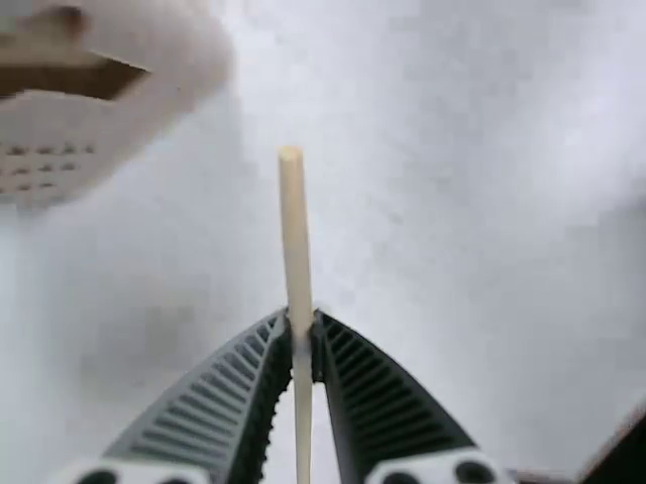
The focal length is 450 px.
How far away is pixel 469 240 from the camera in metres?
0.246

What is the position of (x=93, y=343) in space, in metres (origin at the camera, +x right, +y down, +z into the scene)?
(-0.145, 0.064, 0.289)

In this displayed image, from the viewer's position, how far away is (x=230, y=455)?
0.081 m

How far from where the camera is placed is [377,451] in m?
0.084

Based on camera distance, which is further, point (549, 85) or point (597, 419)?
point (597, 419)

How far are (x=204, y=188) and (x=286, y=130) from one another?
2.25 inches

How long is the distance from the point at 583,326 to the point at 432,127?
0.445 ft

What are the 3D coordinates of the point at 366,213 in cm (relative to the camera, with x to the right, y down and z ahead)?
(2.4, -1.6, 24.9)

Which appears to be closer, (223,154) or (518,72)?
(518,72)

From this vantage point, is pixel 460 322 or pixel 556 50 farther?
pixel 460 322

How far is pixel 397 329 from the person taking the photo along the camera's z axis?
261mm

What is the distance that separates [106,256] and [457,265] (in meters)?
0.205

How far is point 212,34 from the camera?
8.65 inches

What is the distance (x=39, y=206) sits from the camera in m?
0.273

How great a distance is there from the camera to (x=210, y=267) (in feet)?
0.878

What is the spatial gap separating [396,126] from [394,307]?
9.9 centimetres

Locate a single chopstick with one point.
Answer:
(294, 223)

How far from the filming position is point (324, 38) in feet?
0.756
